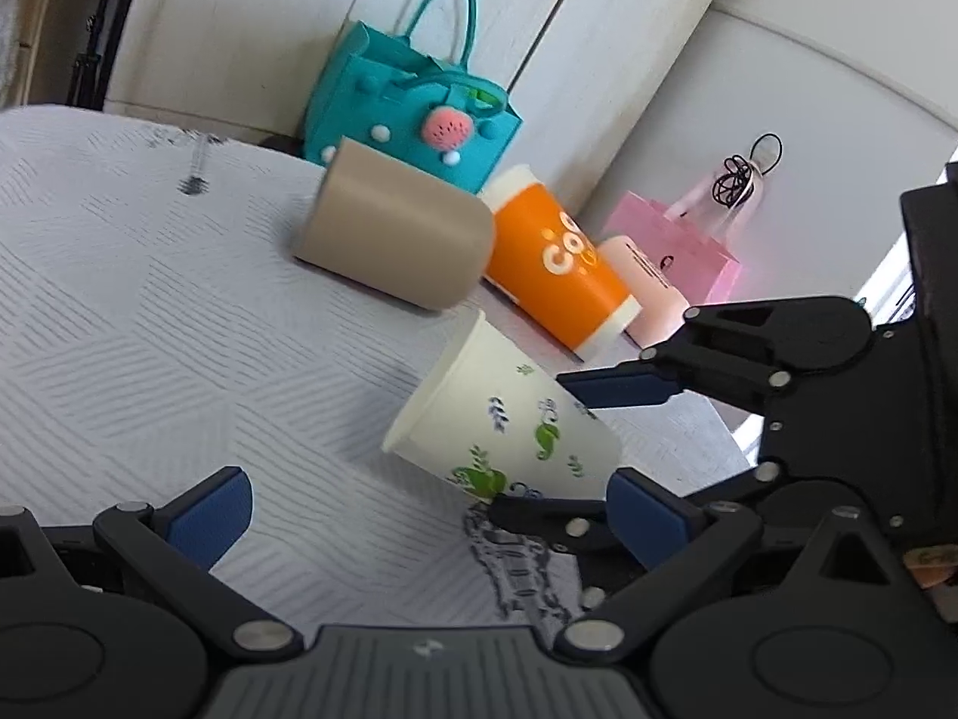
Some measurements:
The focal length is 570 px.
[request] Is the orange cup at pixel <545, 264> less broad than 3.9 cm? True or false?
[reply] false
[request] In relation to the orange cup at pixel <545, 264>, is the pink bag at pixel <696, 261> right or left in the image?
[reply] right
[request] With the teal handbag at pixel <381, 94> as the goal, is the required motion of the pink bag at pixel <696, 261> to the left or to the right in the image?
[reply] left
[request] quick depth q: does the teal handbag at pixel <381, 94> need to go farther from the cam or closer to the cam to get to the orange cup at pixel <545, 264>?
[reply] closer
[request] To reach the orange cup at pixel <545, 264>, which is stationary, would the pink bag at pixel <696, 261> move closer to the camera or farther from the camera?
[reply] closer
